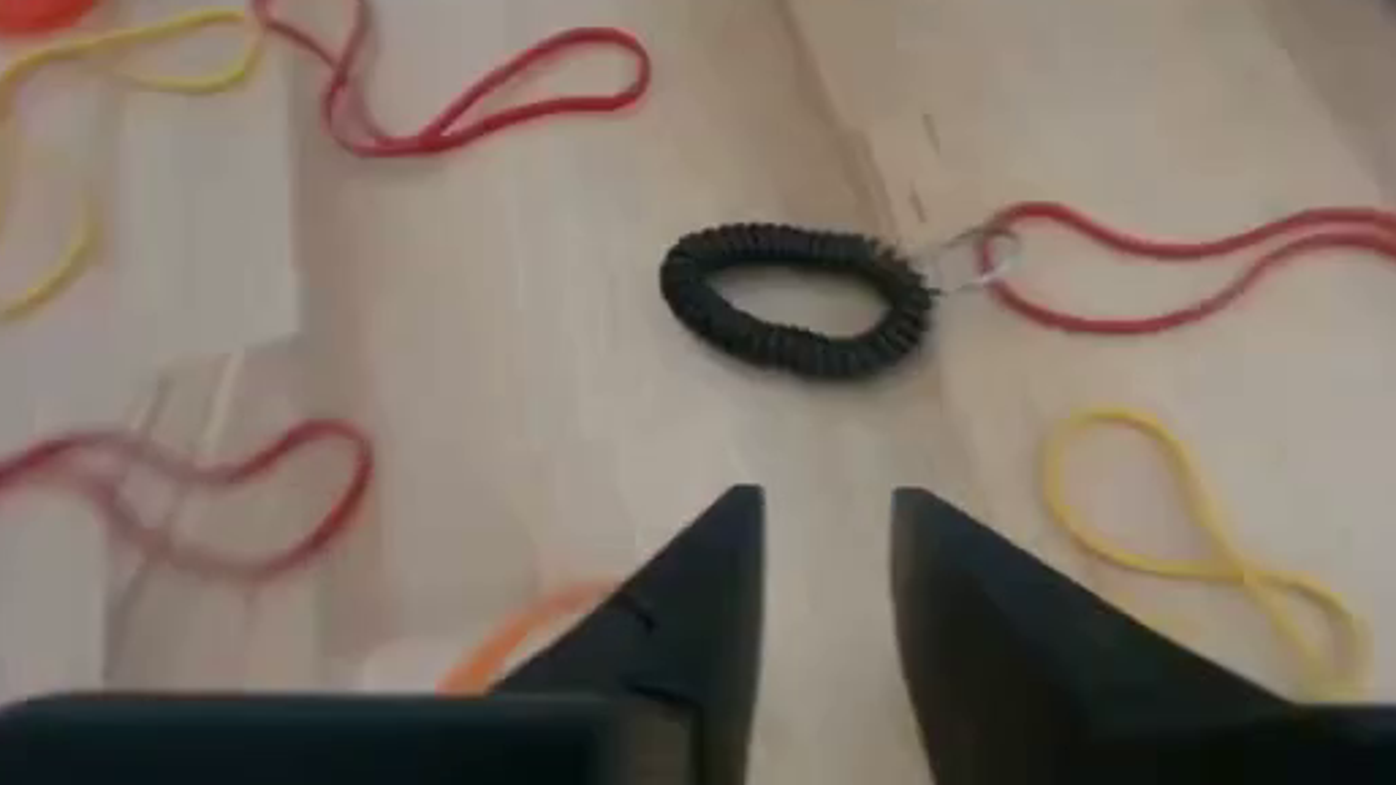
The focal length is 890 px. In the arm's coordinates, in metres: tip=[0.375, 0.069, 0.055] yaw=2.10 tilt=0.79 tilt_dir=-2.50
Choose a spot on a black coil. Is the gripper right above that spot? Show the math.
Black coil: pixel (740, 245)
Spot straight below the gripper: (853, 614)
Gap right in the picture: about -0.021 m
Gap up in the picture: about 0.081 m
Picture right, in the arm's axes = (cos(yaw), sin(yaw)) = (cos(2.10), sin(2.10)) = (-0.505, 0.863)
Picture up, in the arm's axes = (-sin(yaw), cos(yaw)) = (-0.863, -0.505)
Move = gap right * picture right + gap up * picture up = -0.021 * (-0.505, 0.863) + 0.081 * (-0.863, -0.505) = (-0.059, -0.059) m
Goal = tip + move = (0.375, 0.069) + (-0.059, -0.059) = (0.316, 0.010) m
Length of the move = sqrt((-0.059)^2 + (-0.059)^2) = 0.083 m
Lined up (within 0.02 m)? 0.083 >= 0.02, so no
